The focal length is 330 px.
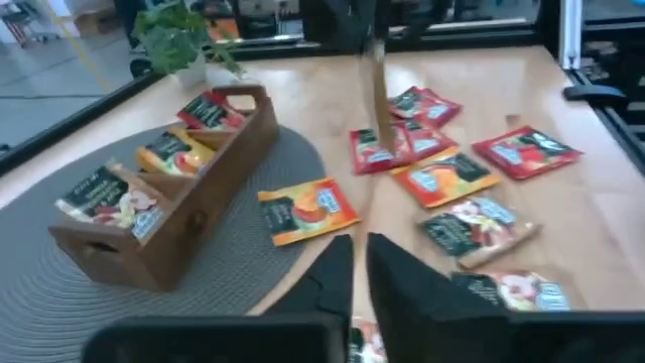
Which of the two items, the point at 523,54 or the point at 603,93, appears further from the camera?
the point at 523,54

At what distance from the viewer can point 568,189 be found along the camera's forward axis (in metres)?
0.274

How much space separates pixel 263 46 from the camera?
26.46 inches

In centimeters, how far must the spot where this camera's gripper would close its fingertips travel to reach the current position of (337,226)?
16.3

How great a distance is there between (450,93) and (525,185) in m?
0.204

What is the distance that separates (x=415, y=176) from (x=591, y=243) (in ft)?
0.454

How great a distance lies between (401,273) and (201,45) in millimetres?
601

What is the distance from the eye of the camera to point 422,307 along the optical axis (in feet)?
0.200

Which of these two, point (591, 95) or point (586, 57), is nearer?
point (591, 95)

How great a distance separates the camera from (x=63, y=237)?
9.13 inches

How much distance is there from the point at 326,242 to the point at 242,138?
144 mm

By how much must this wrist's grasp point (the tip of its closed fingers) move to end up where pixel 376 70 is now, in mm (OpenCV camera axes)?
(24, -95, 108)

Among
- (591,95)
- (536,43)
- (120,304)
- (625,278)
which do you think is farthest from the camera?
(536,43)

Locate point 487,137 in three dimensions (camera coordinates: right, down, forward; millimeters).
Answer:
(175, -51, 350)

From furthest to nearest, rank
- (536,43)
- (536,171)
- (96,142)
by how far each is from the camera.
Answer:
(536,43), (96,142), (536,171)

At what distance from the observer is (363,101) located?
1.509 ft

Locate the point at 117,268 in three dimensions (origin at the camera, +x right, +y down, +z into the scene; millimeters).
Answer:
(-155, 63, 241)

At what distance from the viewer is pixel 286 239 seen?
262 millimetres

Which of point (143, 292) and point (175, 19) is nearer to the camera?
point (143, 292)

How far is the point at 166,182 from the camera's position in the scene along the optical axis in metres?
0.286

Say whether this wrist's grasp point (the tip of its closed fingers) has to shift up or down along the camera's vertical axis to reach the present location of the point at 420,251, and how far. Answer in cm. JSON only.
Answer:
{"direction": "down", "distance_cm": 3.1}

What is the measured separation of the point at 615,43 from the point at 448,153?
40.4 centimetres

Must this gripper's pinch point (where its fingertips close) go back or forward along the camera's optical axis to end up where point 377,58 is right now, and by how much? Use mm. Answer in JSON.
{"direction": "forward", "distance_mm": 104}

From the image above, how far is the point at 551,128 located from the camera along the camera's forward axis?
347 mm

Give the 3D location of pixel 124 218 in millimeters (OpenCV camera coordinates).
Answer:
(-157, 26, 253)

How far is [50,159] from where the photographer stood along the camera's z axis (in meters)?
0.438

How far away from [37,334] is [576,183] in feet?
1.430
